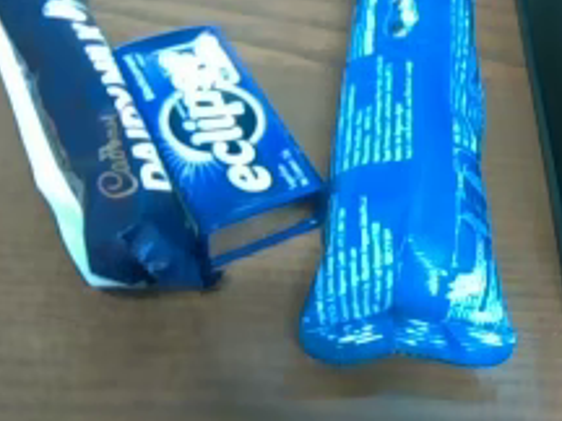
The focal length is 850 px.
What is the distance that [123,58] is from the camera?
0.903 ft

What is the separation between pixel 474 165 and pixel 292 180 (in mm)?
53

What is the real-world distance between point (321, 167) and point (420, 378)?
0.080 meters

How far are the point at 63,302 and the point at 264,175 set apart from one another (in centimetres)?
6.6

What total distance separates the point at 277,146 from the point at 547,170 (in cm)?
9.6

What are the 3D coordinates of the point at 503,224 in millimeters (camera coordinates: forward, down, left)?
(269, 5, -73)

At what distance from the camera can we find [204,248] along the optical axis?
0.242 m

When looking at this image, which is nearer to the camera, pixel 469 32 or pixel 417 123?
pixel 417 123

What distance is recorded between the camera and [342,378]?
23.5 centimetres

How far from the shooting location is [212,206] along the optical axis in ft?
0.794

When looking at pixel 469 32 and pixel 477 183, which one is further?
pixel 469 32

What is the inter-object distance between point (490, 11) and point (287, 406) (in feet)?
0.625

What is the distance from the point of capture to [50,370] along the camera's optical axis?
0.235 m

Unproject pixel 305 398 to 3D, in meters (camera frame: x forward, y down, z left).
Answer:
(0.231, 0.051, -0.007)

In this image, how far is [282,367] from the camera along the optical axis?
0.776 feet

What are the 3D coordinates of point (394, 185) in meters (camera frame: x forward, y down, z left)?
(0.230, -0.007, -0.031)

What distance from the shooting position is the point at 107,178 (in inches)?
9.42

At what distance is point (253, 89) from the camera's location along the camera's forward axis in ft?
0.886

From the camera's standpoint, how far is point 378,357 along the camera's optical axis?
23.8 cm

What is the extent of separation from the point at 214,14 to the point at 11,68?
0.079 metres
